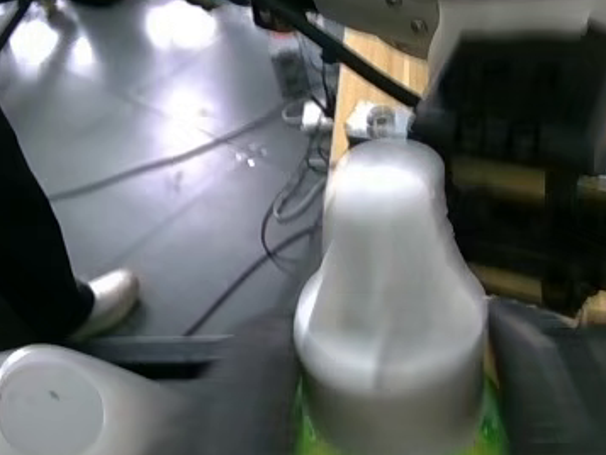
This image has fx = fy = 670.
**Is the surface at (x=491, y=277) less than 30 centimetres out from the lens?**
yes

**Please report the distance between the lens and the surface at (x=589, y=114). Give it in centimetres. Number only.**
12

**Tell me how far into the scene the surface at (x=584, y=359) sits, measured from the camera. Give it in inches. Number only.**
3

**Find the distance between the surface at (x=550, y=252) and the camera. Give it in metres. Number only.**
0.14

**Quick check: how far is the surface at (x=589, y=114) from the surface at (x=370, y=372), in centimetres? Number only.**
7

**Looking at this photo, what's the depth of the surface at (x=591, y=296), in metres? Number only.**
0.14

